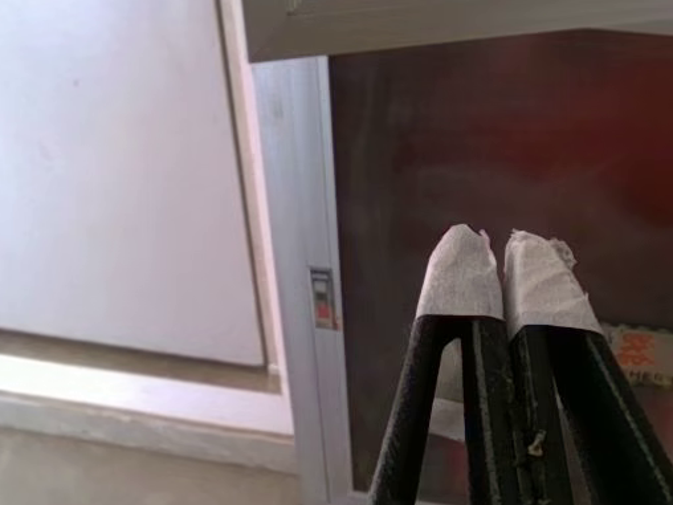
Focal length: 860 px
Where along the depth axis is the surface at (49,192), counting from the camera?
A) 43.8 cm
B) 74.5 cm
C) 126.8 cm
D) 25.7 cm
C) 126.8 cm

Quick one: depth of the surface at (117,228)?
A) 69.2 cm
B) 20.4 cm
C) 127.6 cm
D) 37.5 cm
C) 127.6 cm

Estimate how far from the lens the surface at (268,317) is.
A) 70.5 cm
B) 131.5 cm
B) 131.5 cm

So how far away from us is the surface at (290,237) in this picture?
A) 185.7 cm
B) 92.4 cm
B) 92.4 cm

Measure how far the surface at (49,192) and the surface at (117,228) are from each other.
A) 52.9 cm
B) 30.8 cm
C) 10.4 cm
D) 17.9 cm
C) 10.4 cm

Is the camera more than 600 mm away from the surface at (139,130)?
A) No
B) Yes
B) Yes

